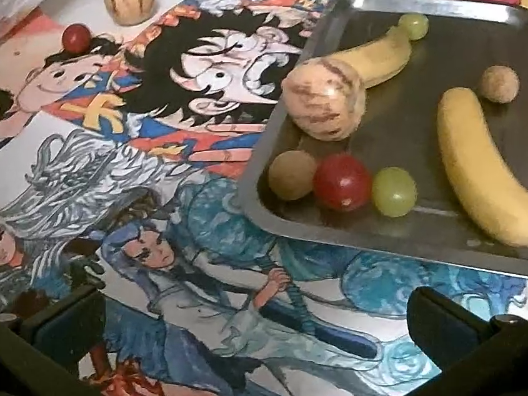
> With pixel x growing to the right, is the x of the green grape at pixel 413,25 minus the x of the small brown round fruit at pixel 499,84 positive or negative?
negative
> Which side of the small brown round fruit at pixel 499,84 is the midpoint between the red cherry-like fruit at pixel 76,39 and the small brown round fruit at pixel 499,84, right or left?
left
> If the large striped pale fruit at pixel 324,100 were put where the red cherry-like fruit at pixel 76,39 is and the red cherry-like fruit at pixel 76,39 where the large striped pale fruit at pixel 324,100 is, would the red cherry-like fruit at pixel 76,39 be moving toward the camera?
yes
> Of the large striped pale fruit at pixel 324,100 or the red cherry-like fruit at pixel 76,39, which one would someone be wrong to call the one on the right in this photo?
the red cherry-like fruit
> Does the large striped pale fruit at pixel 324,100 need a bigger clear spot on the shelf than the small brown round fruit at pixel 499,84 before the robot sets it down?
yes
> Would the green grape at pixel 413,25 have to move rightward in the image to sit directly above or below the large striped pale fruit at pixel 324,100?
no
